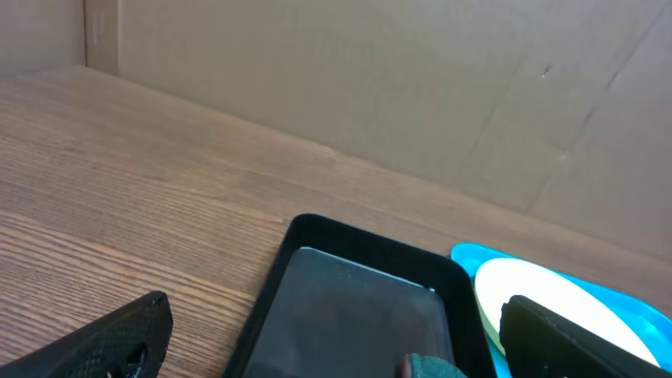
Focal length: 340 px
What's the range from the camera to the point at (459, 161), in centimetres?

about 60.9 centimetres

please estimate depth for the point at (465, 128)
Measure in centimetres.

about 58.3 centimetres

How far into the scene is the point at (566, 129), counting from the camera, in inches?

about 22.0 inches

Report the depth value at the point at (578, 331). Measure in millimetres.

about 71 millimetres

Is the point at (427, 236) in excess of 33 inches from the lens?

no

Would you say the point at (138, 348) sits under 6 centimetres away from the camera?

no

